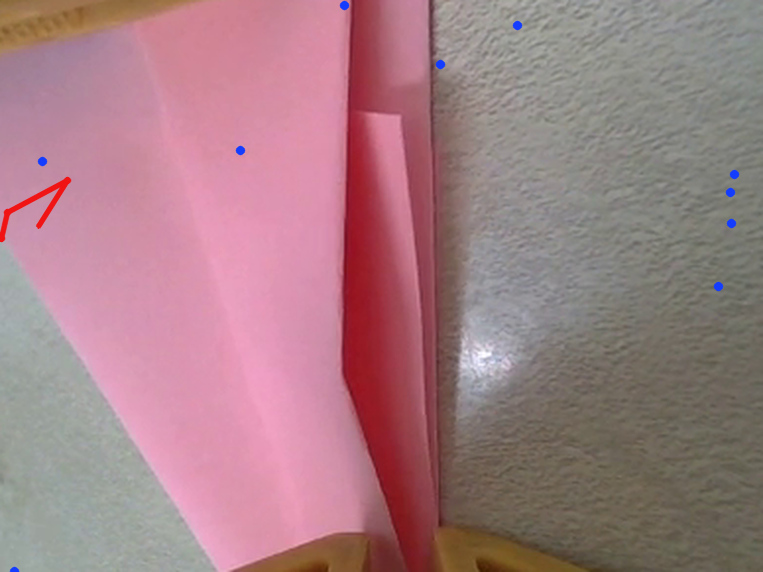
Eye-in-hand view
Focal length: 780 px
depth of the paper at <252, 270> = 10 cm.
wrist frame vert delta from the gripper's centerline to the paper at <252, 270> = 3 cm up.
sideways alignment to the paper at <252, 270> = 2 cm to the left.
